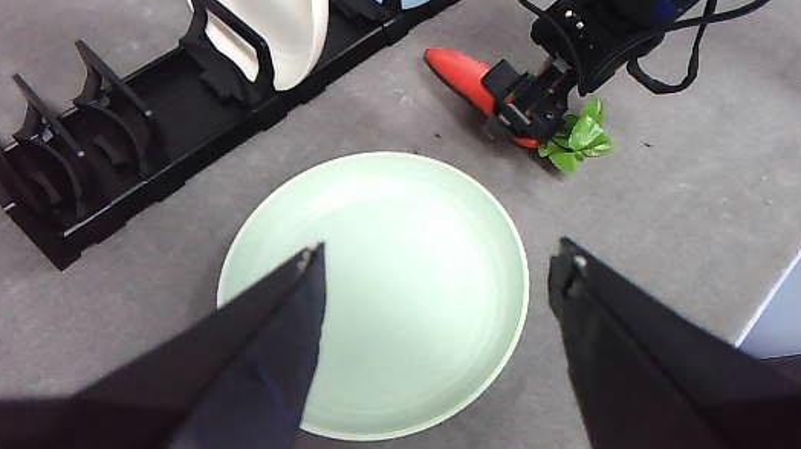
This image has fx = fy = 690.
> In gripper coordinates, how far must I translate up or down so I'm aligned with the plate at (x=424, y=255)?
18.5 cm down
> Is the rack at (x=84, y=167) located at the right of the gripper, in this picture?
no
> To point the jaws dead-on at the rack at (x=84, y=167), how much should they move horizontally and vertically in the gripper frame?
24.8 cm left / 12.7 cm down
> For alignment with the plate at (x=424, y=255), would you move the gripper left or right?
left
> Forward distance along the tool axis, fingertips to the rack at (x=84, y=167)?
approximately 32.9 cm
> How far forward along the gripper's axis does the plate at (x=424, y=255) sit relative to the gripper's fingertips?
approximately 30.7 cm
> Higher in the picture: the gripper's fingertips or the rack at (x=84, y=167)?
the rack at (x=84, y=167)
